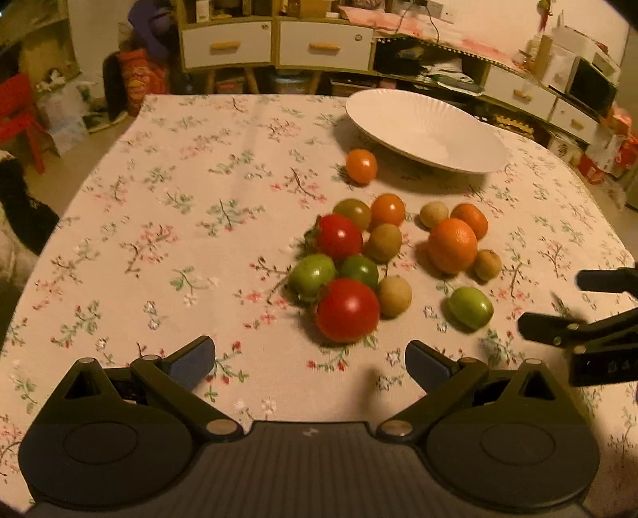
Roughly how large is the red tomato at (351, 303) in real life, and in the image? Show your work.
Actual size: about 3.8 cm
Edge pixels: (336, 341), (360, 282)
Size in pixels = sqrt((360 - 336)^2 + (341 - 282)^2) = 64 px
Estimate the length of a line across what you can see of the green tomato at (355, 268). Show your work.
Actual size: about 2.5 cm
Edge pixels: (343, 263), (378, 277)
Size in pixels = sqrt((378 - 343)^2 + (277 - 263)^2) = 38 px
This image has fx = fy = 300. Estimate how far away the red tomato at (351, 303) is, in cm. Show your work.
Depth = focal length * actual size / size in pixels = 300 * 3.8 / 64 = 17.8 cm
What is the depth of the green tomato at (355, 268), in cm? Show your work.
Depth = focal length * actual size / size in pixels = 300 * 2.5 / 38 = 19.7 cm
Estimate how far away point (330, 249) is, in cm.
20.4
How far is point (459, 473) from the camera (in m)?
0.041
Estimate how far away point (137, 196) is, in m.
0.256
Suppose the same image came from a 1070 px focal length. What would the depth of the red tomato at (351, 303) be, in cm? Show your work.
Depth = focal length * actual size / size in pixels = 1070 * 3.8 / 64 = 63.5 cm
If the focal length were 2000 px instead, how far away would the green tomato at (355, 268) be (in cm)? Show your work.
Depth = focal length * actual size / size in pixels = 2000 * 2.5 / 38 = 131.6 cm
